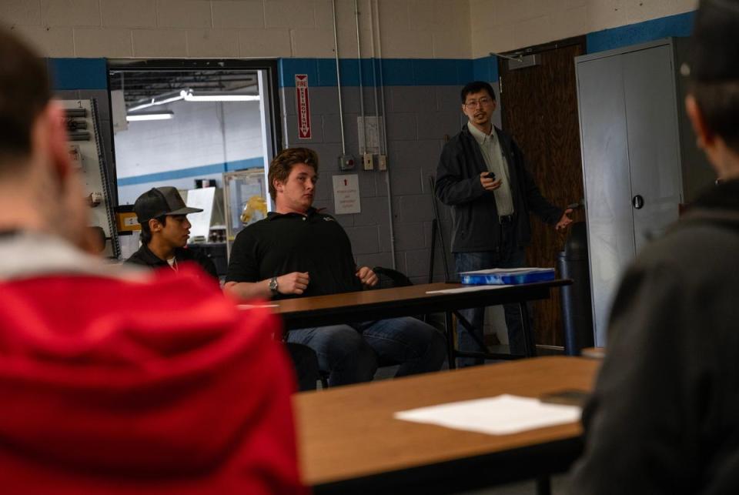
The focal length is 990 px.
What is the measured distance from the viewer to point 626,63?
5.82 metres

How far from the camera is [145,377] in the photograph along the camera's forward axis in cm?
77

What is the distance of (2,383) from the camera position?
0.76 metres

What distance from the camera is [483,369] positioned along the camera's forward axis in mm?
2029

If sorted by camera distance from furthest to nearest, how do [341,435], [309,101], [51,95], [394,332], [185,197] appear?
[185,197], [309,101], [394,332], [341,435], [51,95]

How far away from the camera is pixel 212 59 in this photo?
6.54 m

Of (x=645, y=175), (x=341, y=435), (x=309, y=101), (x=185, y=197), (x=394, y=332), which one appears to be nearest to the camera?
(x=341, y=435)

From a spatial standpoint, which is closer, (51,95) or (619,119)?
(51,95)

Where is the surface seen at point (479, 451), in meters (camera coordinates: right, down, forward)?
(0.15, 0.28, 1.35)

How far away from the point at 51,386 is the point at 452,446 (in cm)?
75

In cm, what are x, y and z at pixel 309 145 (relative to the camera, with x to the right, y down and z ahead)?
(-42, -70, 685)

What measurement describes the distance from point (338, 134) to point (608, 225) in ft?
6.63

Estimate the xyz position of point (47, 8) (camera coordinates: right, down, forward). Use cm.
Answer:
(-198, -146, 609)

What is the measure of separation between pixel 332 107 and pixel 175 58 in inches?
44.9

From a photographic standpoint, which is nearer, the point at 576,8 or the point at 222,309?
the point at 222,309

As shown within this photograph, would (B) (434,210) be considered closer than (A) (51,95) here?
No

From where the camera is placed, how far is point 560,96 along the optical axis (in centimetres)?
667

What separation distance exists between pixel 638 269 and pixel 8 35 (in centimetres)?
64

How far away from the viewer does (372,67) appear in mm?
7051

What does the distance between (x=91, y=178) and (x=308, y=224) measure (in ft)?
8.05

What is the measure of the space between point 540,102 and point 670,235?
233 inches

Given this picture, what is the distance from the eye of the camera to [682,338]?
0.99 metres

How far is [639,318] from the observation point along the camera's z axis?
1010 millimetres
